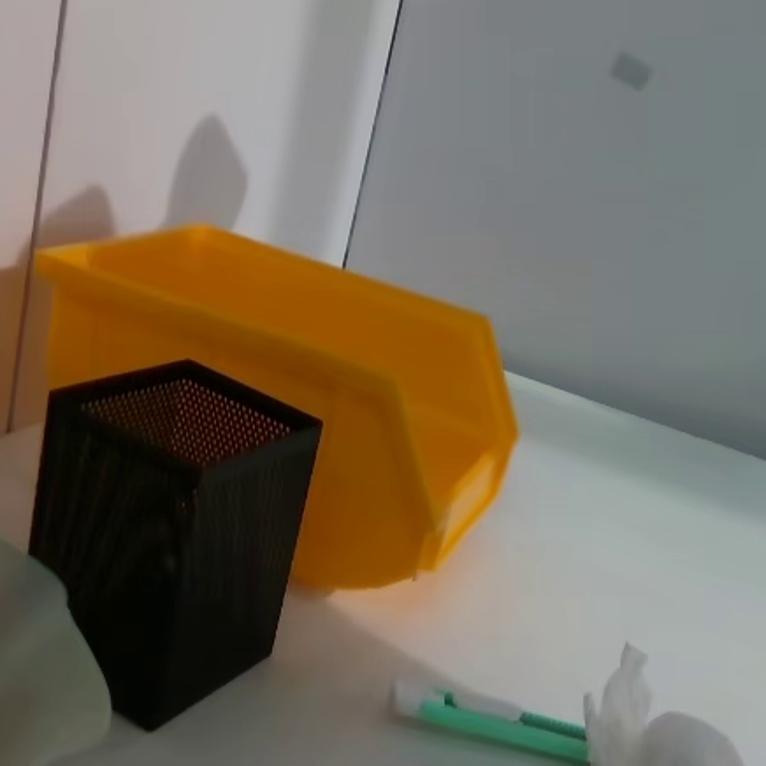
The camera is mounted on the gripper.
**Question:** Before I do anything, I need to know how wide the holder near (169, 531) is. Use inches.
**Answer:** 3.9 inches

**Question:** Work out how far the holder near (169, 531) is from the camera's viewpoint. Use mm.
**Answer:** 367 millimeters

